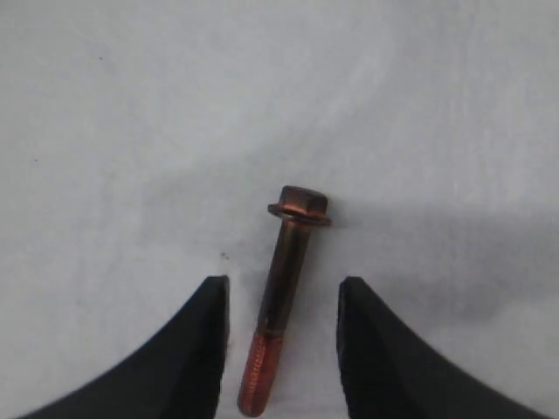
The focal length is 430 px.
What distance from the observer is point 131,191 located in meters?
0.13

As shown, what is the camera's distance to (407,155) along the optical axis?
0.431 ft

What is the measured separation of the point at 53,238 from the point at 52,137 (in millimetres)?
31

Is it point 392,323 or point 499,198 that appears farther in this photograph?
point 499,198

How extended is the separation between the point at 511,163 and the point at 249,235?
0.274 ft

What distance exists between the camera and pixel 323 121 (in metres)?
0.13

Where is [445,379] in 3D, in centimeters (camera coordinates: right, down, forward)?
(2.6, 3.0, 6.9)

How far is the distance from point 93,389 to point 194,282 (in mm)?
68

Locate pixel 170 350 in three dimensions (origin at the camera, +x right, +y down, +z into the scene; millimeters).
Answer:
(-21, 29, 76)

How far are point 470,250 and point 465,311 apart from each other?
1.9cm

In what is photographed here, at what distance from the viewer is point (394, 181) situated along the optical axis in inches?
5.17

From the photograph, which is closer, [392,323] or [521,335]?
[392,323]

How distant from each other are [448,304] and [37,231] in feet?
0.42

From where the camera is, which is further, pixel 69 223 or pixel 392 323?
pixel 69 223

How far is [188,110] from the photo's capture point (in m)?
0.13

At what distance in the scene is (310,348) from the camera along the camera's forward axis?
0.435 feet

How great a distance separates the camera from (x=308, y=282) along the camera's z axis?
0.433ft

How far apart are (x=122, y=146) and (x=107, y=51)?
0.03m

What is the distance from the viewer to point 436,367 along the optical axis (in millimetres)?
73

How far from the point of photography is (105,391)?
0.06 meters

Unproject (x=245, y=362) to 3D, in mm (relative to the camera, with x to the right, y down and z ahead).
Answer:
(-12, 53, 133)
